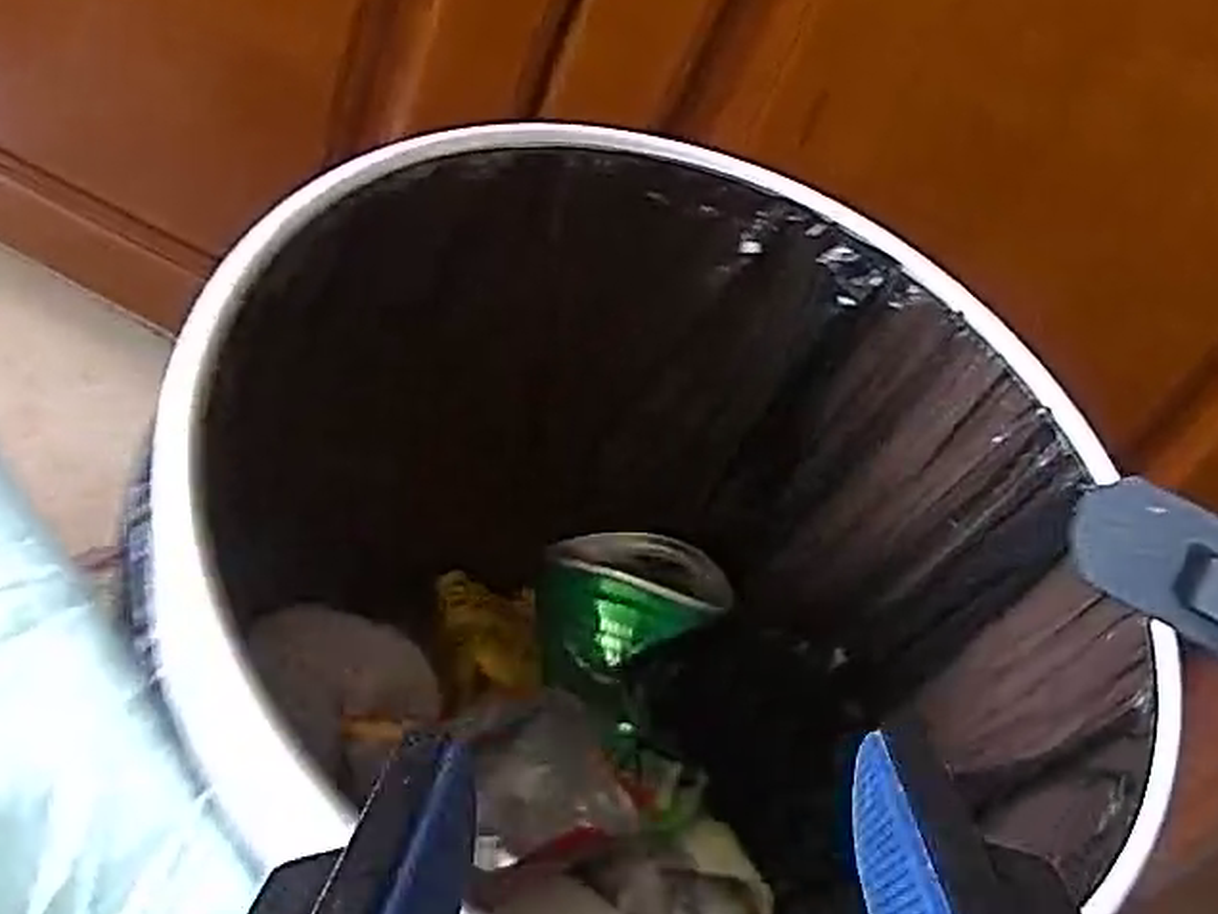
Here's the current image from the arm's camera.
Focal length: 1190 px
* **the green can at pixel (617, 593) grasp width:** 5 cm
